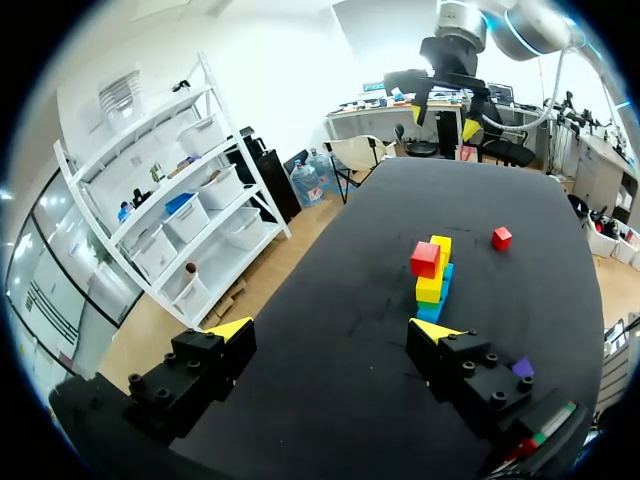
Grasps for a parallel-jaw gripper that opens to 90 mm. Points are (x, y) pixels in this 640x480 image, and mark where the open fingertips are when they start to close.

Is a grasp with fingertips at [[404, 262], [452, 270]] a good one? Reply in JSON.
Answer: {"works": true}

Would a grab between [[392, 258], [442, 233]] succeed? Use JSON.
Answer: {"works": false, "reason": "slips"}

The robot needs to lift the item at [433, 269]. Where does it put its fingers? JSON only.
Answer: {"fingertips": [[406, 276], [457, 247]]}

